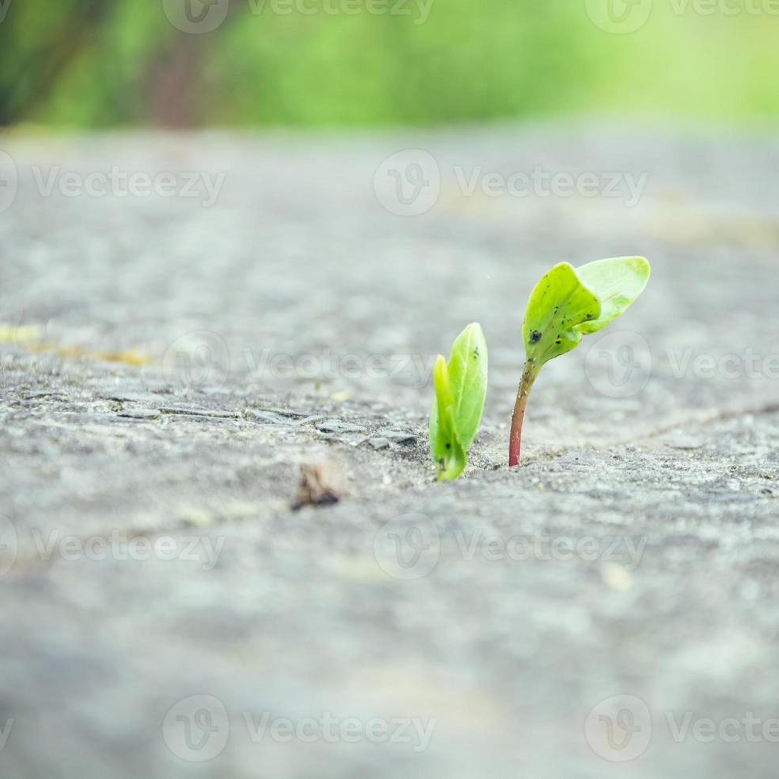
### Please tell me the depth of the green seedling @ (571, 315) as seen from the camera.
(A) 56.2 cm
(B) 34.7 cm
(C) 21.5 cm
(C)

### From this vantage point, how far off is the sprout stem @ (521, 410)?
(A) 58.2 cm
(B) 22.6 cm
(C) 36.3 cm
(B)

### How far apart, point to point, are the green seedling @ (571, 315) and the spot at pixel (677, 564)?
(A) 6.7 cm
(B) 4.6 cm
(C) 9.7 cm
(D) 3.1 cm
(B)

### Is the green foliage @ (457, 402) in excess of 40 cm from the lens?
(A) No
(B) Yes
(A)

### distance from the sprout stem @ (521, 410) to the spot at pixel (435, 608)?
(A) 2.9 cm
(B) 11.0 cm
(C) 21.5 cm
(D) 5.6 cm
(D)

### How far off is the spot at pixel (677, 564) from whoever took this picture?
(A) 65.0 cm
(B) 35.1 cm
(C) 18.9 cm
(C)

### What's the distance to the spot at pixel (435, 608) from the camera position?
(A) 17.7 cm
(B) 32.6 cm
(A)

